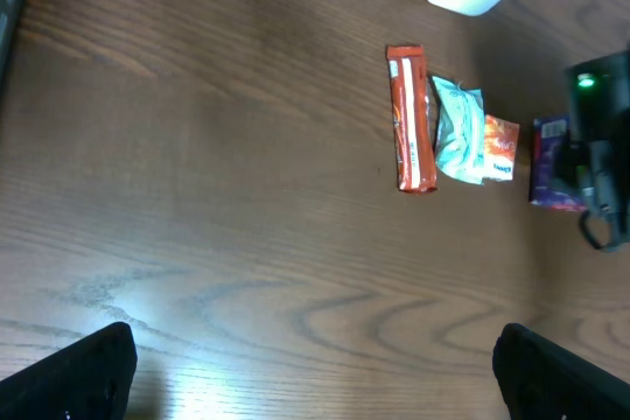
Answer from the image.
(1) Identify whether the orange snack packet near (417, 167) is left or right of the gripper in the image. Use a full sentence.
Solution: The orange snack packet near (417, 167) is positioned to the gripper's right.
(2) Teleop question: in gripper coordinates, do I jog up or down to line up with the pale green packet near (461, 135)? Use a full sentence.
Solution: For pointing at the pale green packet near (461, 135), the required vertical shift in the gripper's frame is down.
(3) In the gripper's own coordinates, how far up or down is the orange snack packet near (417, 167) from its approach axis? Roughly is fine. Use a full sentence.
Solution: The up/down offset of the orange snack packet near (417, 167) from the tool axis, in the tool frame, is 3in down.
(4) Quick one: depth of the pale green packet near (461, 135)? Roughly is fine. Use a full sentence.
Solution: The pale green packet near (461, 135) is at a depth of 18in.
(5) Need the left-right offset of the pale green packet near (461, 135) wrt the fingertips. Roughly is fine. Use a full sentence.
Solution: Measured sideways from the fingers, the position of the pale green packet near (461, 135) is 7in to the right.
